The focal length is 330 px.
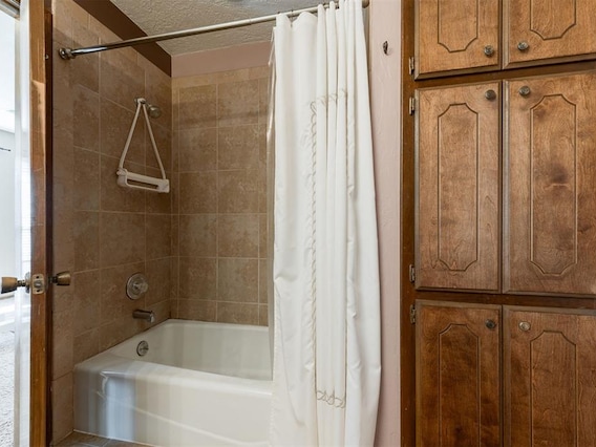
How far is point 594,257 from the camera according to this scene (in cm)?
98

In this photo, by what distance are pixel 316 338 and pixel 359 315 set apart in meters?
0.19

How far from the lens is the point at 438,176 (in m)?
1.10

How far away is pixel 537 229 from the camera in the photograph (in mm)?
1023

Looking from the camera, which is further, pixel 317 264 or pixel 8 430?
pixel 8 430

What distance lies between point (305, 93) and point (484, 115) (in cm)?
63

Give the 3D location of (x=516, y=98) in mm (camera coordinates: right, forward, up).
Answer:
(684, 1037, 392)

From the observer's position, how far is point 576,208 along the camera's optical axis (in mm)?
990

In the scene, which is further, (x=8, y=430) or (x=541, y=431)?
(x=8, y=430)

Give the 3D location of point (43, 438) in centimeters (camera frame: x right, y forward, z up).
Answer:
(-90, 119, -76)

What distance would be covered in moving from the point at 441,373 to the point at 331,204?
68 centimetres

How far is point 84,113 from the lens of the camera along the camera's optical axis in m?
1.75

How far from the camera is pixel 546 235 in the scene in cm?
102

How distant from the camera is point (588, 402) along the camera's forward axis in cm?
98

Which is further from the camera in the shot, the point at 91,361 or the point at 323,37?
the point at 91,361

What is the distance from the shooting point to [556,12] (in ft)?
3.28

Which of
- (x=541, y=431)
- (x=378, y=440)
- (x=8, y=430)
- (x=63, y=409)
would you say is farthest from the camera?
(x=8, y=430)

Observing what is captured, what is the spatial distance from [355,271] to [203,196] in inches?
60.8

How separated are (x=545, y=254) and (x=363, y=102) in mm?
776

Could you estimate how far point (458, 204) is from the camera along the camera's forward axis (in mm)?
1084

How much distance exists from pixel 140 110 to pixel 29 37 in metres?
0.92

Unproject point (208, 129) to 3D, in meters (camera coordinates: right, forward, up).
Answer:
(-0.64, 2.40, 0.67)

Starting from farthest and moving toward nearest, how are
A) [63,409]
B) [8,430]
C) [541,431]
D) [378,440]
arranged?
[8,430] > [63,409] > [378,440] > [541,431]
